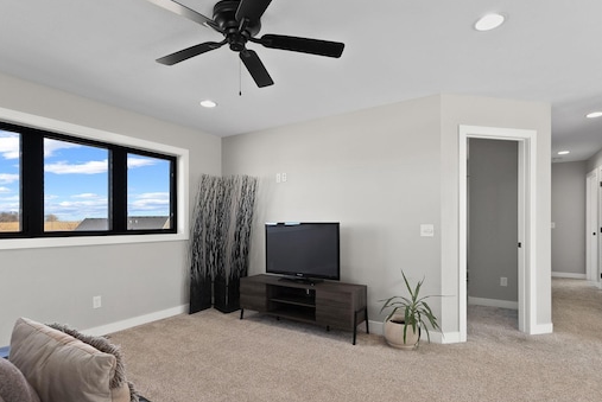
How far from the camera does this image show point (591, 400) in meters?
2.08

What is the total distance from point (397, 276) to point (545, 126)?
217 centimetres

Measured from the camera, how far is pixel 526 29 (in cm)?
218

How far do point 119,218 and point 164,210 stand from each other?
1.98ft

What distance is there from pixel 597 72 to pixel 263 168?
3.49 meters

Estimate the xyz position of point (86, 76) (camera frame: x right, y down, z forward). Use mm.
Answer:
(-1825, -1053, 2941)

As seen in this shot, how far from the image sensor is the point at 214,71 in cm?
283

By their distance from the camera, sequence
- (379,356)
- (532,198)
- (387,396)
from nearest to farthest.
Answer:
(387,396) → (379,356) → (532,198)

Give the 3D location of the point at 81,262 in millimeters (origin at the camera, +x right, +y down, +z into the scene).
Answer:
(-2186, 622, 3347)

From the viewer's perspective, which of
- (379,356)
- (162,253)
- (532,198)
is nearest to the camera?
(379,356)

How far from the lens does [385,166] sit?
3.58 m

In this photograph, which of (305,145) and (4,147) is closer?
(4,147)

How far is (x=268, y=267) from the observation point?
3978 millimetres

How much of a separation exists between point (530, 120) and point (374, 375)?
9.68 feet

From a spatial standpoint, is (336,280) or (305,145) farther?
(305,145)

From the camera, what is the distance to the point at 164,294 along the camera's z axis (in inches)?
160

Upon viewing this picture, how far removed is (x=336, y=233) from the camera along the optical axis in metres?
3.48

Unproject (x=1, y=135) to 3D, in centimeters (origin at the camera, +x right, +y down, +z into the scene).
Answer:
(-261, -56, 300)

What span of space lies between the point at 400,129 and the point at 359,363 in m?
2.30

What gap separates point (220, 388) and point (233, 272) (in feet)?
7.11

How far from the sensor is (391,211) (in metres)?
3.52

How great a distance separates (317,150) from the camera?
4.06m

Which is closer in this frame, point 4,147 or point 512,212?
point 4,147
